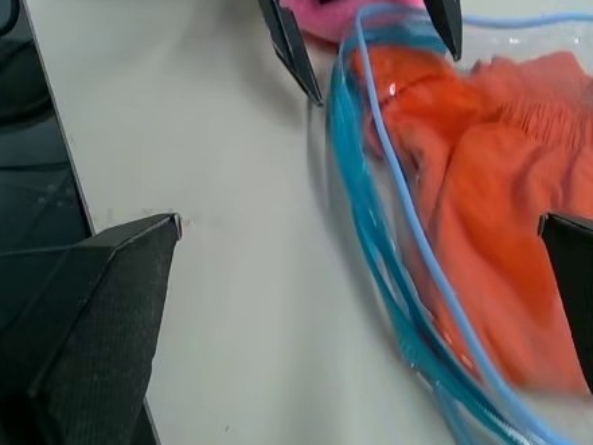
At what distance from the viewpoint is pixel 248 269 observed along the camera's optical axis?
227mm

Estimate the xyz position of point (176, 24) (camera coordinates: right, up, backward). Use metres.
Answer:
(-0.080, 0.133, -0.351)

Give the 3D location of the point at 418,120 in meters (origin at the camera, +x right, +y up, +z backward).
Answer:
(0.065, 0.054, -0.276)

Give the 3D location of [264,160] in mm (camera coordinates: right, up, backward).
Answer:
(-16, 32, -272)

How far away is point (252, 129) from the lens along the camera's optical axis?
0.287 metres

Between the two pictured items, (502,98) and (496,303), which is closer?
(496,303)

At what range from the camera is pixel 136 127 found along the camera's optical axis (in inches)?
11.04

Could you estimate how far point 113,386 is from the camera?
0.073 metres

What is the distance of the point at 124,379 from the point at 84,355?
0.014 meters

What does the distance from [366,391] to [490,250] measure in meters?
0.078

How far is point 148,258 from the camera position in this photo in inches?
3.46

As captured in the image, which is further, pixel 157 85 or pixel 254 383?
pixel 157 85

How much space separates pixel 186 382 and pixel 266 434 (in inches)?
1.32

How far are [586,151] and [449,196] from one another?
0.294 feet

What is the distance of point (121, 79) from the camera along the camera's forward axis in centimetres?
30.6

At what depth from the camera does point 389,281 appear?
224 millimetres

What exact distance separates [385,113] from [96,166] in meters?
0.148

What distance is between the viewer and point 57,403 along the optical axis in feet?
0.193

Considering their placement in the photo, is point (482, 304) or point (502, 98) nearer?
point (482, 304)

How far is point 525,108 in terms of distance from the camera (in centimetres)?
27.9

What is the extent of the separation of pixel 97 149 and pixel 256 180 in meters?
0.080
